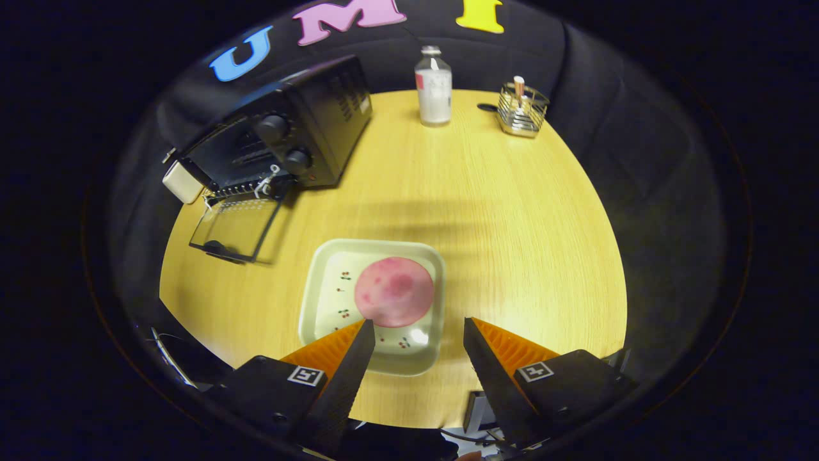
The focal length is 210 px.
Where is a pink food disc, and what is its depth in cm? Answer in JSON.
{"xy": [394, 291], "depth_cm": 20.4}
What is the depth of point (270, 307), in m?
0.208
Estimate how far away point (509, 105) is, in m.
0.258
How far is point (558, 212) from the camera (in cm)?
22.5
